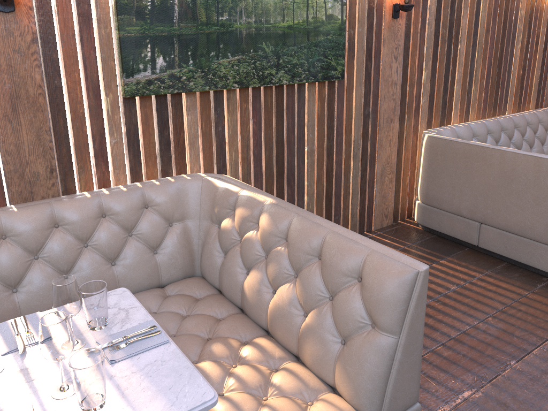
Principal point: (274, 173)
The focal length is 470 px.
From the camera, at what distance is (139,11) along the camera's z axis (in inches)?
101

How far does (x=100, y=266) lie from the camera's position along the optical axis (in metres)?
2.51

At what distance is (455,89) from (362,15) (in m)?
1.42

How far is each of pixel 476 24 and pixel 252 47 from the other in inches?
99.9

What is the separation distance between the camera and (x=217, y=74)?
2912 mm

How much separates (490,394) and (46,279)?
2240mm

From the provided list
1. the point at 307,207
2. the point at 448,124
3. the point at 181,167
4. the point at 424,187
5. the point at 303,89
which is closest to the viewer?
the point at 181,167

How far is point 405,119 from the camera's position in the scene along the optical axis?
13.6 feet

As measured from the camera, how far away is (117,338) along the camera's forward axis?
162 centimetres

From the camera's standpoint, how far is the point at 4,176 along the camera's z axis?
2446 mm

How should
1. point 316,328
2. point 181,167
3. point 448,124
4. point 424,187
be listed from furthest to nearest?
point 448,124, point 424,187, point 181,167, point 316,328

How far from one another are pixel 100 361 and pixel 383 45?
3.21 meters

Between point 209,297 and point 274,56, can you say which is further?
point 274,56

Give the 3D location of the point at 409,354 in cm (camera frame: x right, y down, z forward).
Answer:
(50, 67, 176)

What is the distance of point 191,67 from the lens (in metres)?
2.81

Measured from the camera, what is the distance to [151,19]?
103 inches

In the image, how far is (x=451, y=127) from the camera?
4292mm

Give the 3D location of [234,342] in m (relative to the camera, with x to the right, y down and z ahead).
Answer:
(-0.18, 0.78, 2.19)

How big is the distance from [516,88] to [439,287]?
2.89 m

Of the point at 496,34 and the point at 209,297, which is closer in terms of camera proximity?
the point at 209,297

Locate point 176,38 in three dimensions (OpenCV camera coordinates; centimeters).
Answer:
(-56, -78, 271)

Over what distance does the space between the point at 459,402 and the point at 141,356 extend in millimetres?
1557
